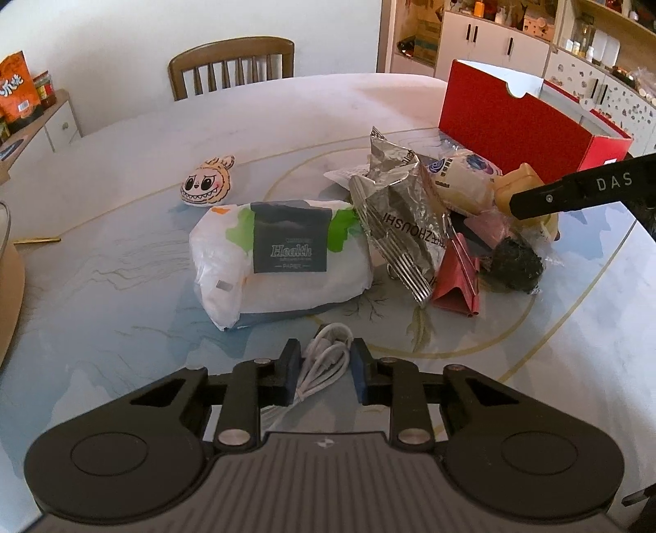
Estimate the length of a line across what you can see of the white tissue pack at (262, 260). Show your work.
Real size ≈ 10.3 cm
Endpoints: (195, 271), (367, 245)
Size in the image = √((367 - 195)² + (271 - 245)²) = 174 px
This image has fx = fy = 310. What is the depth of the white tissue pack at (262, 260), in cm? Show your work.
Depth = focal length × real size / size in the image = 310 × 10.3 / 174 = 18.4 cm
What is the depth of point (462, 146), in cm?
34.9
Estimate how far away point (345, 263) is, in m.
0.181
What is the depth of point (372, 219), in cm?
16.9
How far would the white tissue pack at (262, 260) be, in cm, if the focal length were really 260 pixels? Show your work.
Depth = focal length × real size / size in the image = 260 × 10.3 / 174 = 15.4 cm
